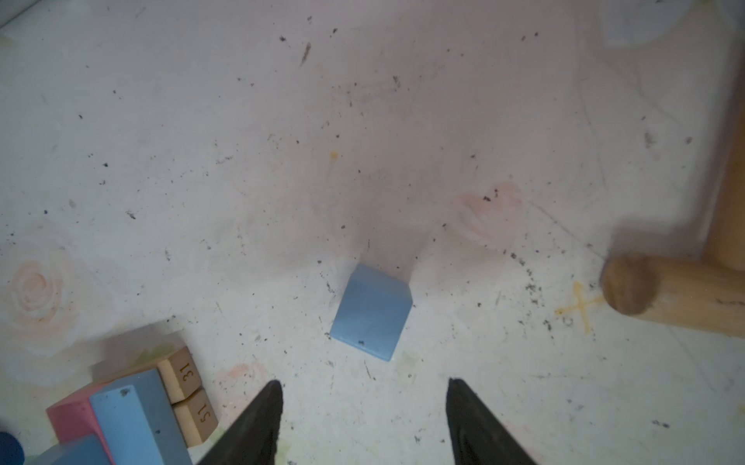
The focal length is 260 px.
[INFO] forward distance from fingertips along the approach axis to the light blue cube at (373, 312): 3.1 cm
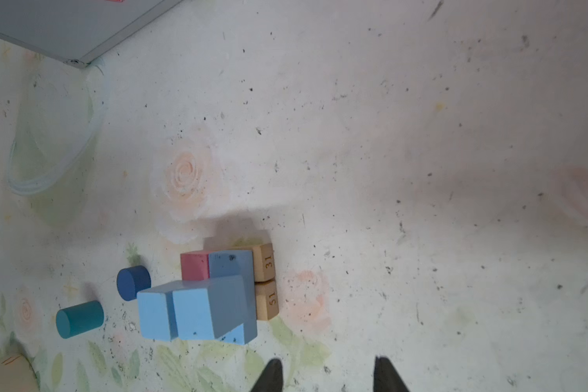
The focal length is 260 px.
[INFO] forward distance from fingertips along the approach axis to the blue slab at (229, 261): 9.1 cm
